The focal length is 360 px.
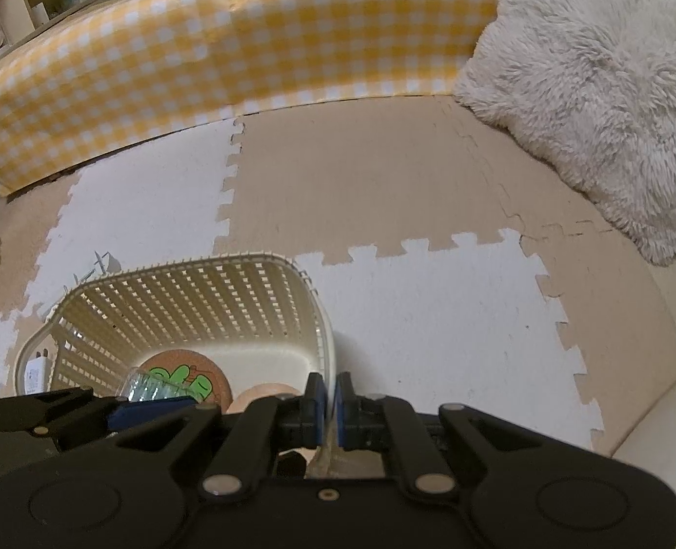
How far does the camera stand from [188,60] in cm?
37.6

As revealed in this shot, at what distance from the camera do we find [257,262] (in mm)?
201

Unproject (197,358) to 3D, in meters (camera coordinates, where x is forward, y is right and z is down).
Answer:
(0.256, -0.106, 0.063)

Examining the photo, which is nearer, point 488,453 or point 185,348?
point 488,453

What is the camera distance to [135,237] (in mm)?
358

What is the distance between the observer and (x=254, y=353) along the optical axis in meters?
0.26

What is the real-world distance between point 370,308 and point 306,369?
6.9cm

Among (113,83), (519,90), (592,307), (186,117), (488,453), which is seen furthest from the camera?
(186,117)

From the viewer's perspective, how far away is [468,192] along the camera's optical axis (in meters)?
0.35

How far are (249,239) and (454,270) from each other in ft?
0.61

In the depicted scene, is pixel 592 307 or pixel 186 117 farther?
pixel 186 117

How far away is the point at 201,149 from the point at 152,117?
110 mm

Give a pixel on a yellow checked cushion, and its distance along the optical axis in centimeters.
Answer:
(227, 49), 37.6 centimeters

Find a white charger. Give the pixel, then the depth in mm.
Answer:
[36,371], 245 mm

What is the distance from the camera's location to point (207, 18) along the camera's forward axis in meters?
0.33

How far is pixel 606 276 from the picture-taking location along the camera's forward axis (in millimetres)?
274

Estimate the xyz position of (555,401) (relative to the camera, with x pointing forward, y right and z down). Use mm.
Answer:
(220, 160, 91)

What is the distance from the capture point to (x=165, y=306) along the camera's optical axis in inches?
9.12

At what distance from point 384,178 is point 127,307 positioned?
0.27 meters
